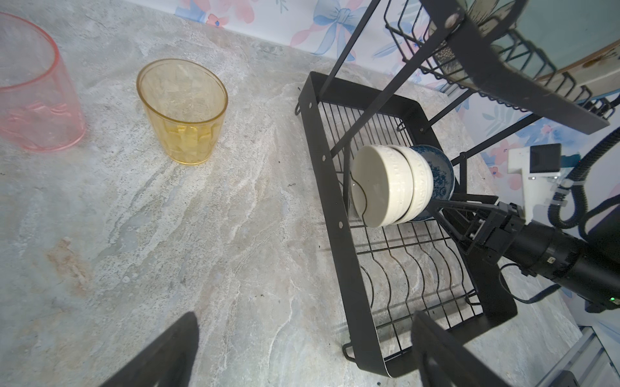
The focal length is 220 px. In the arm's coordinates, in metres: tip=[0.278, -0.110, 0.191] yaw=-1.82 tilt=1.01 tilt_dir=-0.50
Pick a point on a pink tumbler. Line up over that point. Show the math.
Pink tumbler: pixel (50, 116)
Going straight down, the gripper lands at: (240, 325)
Gap right in the image ≈ -0.203 m
Gap up in the image ≈ 0.161 m
Image right, in the arm's axes = (cos(yaw), sin(yaw)) = (cos(-1.82), sin(-1.82)) = (-0.247, -0.969)
Image up, in the arm's axes = (-sin(yaw), cos(yaw)) = (0.969, -0.247)
Move = gap right × image right + gap up × image up = -0.203 × (-0.247, -0.969) + 0.161 × (0.969, -0.247) = (0.206, 0.157) m
New position = tip + move = (0.278, -0.110) + (0.206, 0.157) = (0.484, 0.047) m
Distance to move = √(0.206² + 0.157²) = 0.259 m
Lined up to begin with (within 0.02 m)? 0.259 ≥ 0.02, so no
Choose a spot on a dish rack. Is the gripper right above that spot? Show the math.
Dish rack: pixel (405, 270)
Going straight down, the gripper lands at: (240, 325)
Gap right in the image ≈ 0.261 m
Gap up in the image ≈ 0.073 m
Image right, in the arm's axes = (cos(yaw), sin(yaw)) = (cos(-1.82), sin(-1.82)) = (-0.247, -0.969)
Image up, in the arm's axes = (-sin(yaw), cos(yaw)) = (0.969, -0.247)
Move = gap right × image right + gap up × image up = 0.261 × (-0.247, -0.969) + 0.073 × (0.969, -0.247) = (0.006, -0.271) m
New position = tip + move = (0.278, -0.110) + (0.006, -0.271) = (0.284, -0.381) m
Distance to move = √(0.006² + (-0.271)²) = 0.271 m
Lined up (within 0.02 m)? 0.271 ≥ 0.02, so no
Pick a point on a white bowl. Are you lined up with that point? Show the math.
White bowl: pixel (382, 184)
Going straight down, the gripper lands at: (240, 325)
Gap right in the image ≈ 0.153 m
Gap up in the image ≈ 0.154 m
Image right, in the arm's axes = (cos(yaw), sin(yaw)) = (cos(-1.82), sin(-1.82)) = (-0.247, -0.969)
Image up, in the arm's axes = (-sin(yaw), cos(yaw)) = (0.969, -0.247)
Move = gap right × image right + gap up × image up = 0.153 × (-0.247, -0.969) + 0.154 × (0.969, -0.247) = (0.111, -0.186) m
New position = tip + move = (0.278, -0.110) + (0.111, -0.186) = (0.389, -0.296) m
Distance to move = √(0.111² + (-0.186)²) = 0.217 m
Lined up (within 0.02 m)? 0.217 ≥ 0.02, so no
